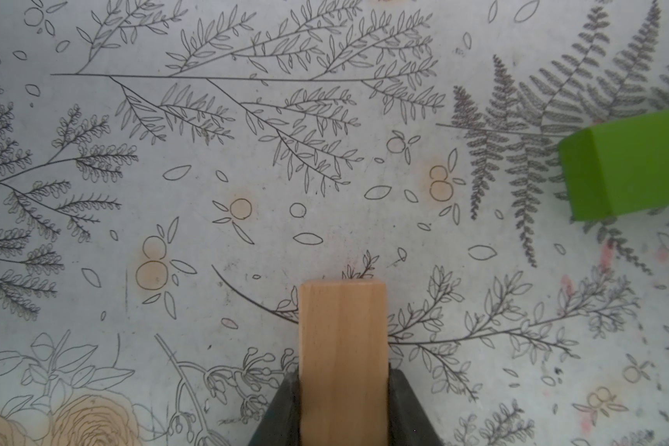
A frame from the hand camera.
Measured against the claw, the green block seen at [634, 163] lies right.
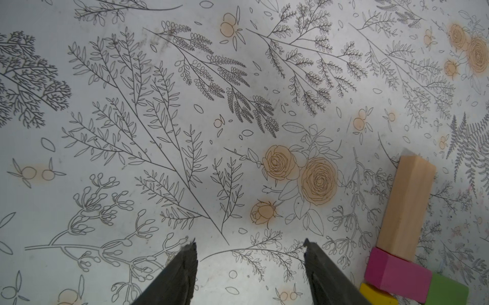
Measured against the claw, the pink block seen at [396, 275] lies right.
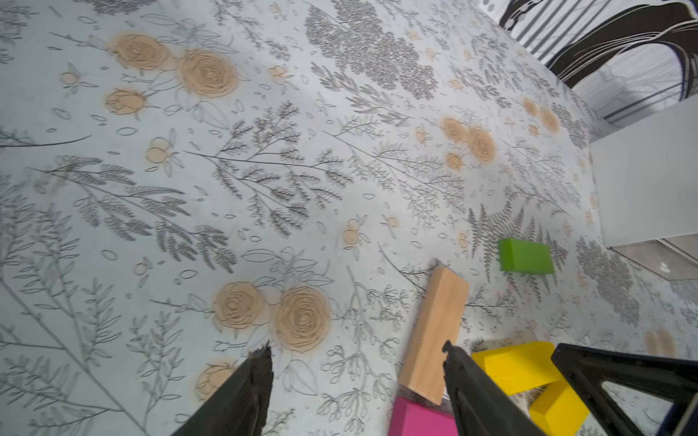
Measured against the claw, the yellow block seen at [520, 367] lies right.
